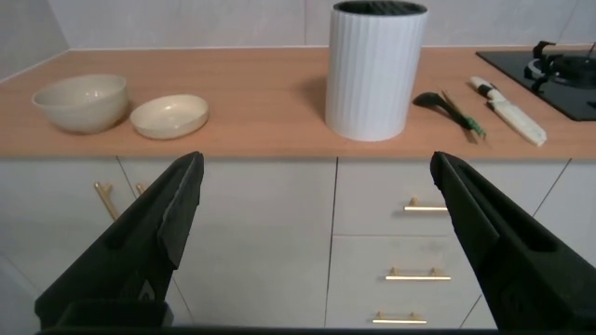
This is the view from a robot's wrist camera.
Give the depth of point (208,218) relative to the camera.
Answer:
0.607 metres
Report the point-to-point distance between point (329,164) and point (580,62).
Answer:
0.676 metres
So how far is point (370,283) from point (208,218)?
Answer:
0.418 metres
